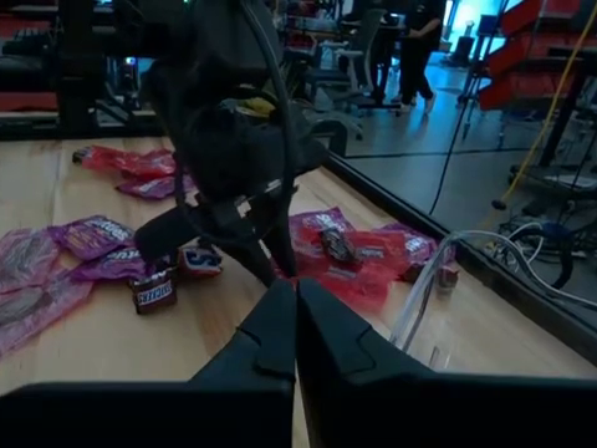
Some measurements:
Where would the purple packet at (93, 235) land, bottom or top, once the image is given a quarter-turn counterclockwise? -> bottom
Is the translucent red packet at (15, 265) most distant from the right or left edge of the photo? -> right
